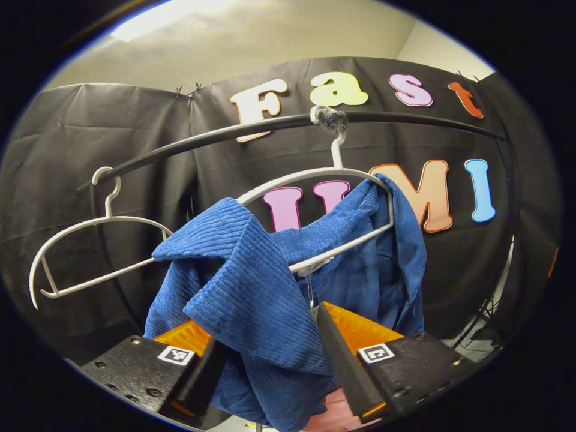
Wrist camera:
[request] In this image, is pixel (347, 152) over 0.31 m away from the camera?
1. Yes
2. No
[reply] 1
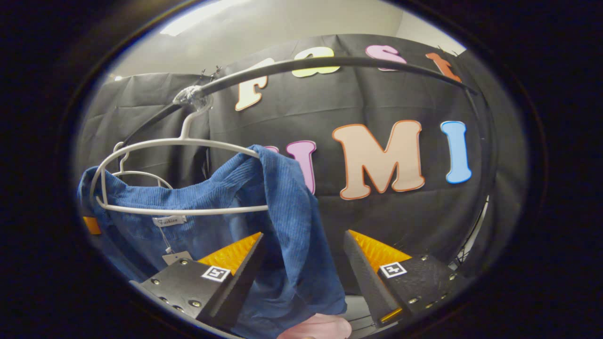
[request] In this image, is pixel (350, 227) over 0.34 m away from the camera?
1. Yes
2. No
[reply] 1
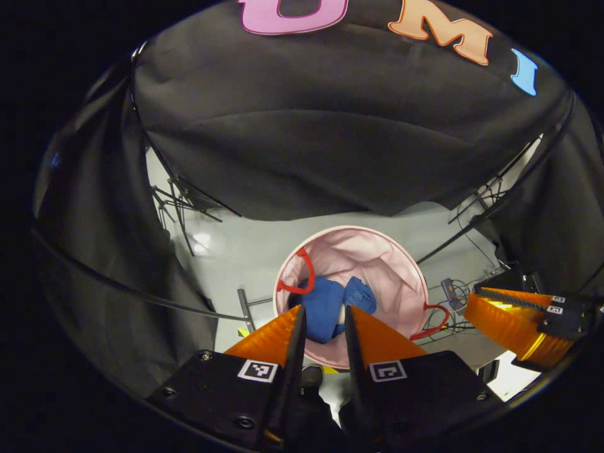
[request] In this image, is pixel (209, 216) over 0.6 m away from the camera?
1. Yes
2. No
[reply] 1
